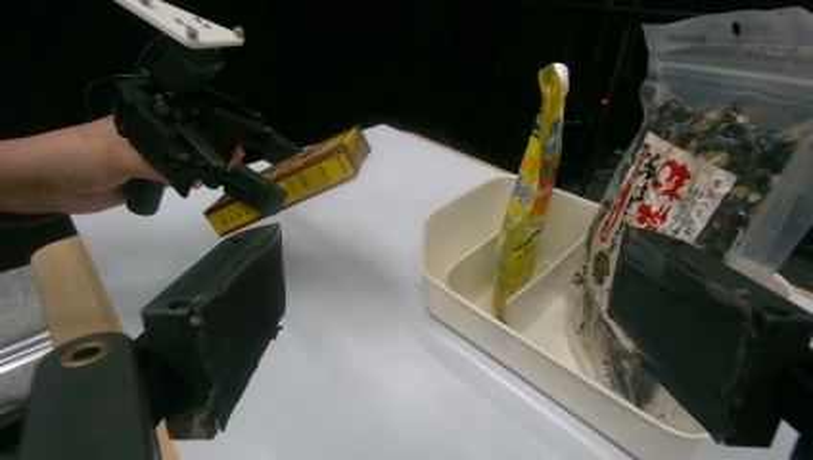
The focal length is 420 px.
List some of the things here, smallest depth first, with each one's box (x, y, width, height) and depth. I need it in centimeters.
1. clear plastic food bag: [571, 8, 242, 421], 21.1 cm
2. yellow tube packet: [493, 63, 76, 261], 29.3 cm
3. white plastic tray: [424, 174, 285, 284], 38.2 cm

